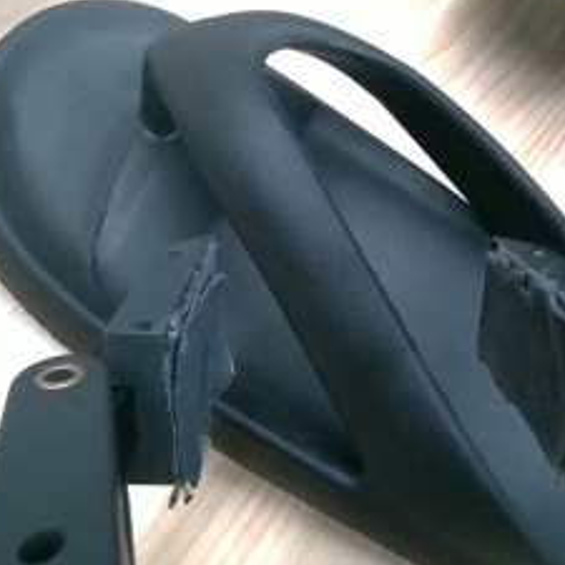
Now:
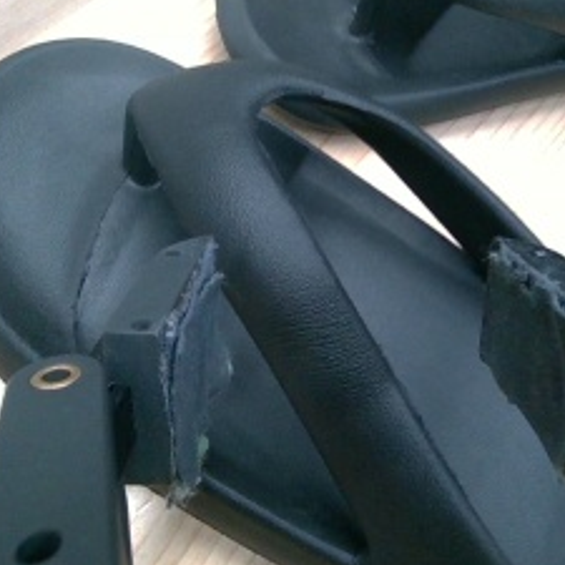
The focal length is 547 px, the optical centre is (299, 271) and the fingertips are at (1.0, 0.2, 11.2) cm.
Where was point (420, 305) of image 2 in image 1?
[423, 252]
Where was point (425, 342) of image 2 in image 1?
[427, 288]
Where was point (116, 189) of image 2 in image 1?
[135, 139]
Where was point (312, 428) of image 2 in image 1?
[321, 369]
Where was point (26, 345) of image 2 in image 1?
[48, 276]
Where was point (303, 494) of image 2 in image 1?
[303, 419]
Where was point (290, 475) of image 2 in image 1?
[290, 401]
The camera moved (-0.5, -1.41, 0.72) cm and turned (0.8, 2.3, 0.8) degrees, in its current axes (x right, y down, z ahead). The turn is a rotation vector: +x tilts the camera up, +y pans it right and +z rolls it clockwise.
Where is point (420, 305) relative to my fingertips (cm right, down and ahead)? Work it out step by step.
In image 1: (423, 252)
Lens distortion: small
With the camera's turn undone = (423, 252) rotated by (-0.8, -2.3, -0.8) degrees = (400, 258)
Parallax in y = 258 − 305 = -47 px
Pixels from centre = 258 − 271 = -13 px
Depth = (focal length × move down − pixels from centre × move ahead) / parallax = (547 × (-1.41) − (-13) × 0.72) / (-47) = (-771.27 − (-9.36)) / (-47) = -761.91 / (-47) = 16.2 cm
Right of the camera = (x − centre x) × depth / focal length = (420 − 299) × 16.2 / 547 = 3.6 cm
Down from the camera = (y − centre y) × depth / focal length = (305 − 271) × 16.2 / 547 = 1.0 cm
Offset = (right, down, depth) − fingertips = (3.6, 1.0, 16.2) − (1.0, 0.2, 11.2) = (2.6, 0.8, 5.0) cm
Between the fingers? no
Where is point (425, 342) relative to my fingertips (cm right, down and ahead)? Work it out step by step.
In image 1: (427, 288)
Lens distortion: small
With the camera's turn undone = (427, 288) rotated by (-0.8, -2.3, -0.8) degrees = (404, 294)
Parallax in y = 294 − 342 = -48 px
Pixels from centre = 294 − 271 = 23 px
Depth = (focal length × move down − pixels from centre × move ahead) / parallax = (547 × (-1.41) − 23 × 0.72) / (-48) = (-771.27 − 16.56) / (-48) = -787.83 / (-48) = 16.4 cm
Right of the camera = (x − centre x) × depth / focal length = (425 − 299) × 16.4 / 547 = 3.8 cm
Down from the camera = (y − centre y) × depth / focal length = (342 − 271) × 16.4 / 547 = 2.1 cm
Offset = (right, down, depth) − fingertips = (3.8, 2.1, 16.4) − (1.0, 0.2, 11.2) = (2.8, 1.9, 5.2) cm
Between the fingers? no
